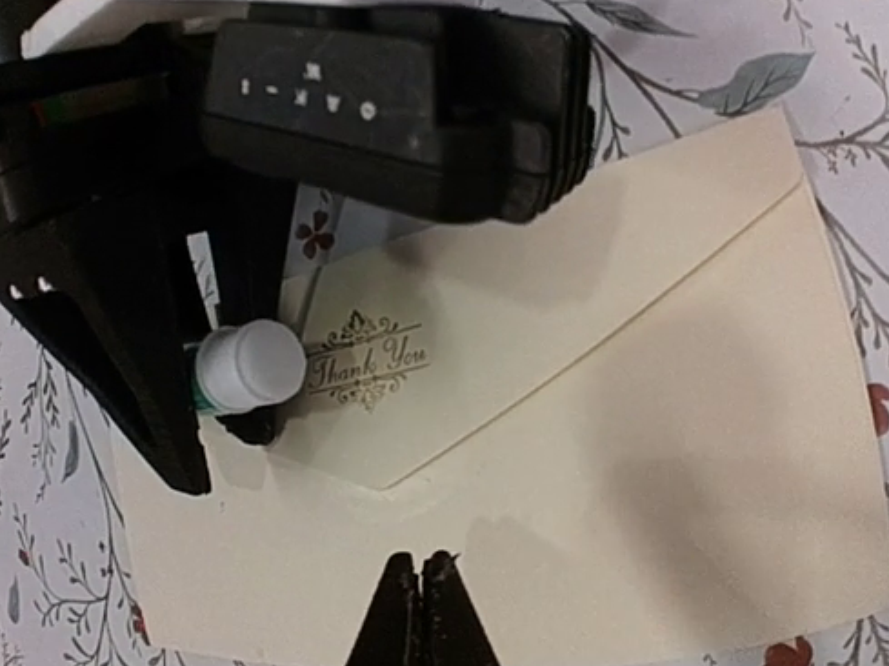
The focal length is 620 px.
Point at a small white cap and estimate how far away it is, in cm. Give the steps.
Location: (251, 368)
Opposite edges: (240, 328), (260, 406)
Size in the image = √((260 - 240)² + (406 - 328)²) = 81 px
Physical size ≈ 1.6 cm
Depth = focal length × physical size / size in the image = 620 × 1.6 / 81 = 12.2 cm
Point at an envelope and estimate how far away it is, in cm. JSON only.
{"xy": [619, 413], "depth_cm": 12.3}
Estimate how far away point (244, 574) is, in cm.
16.2
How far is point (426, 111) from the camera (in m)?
0.066
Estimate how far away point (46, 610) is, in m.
0.210
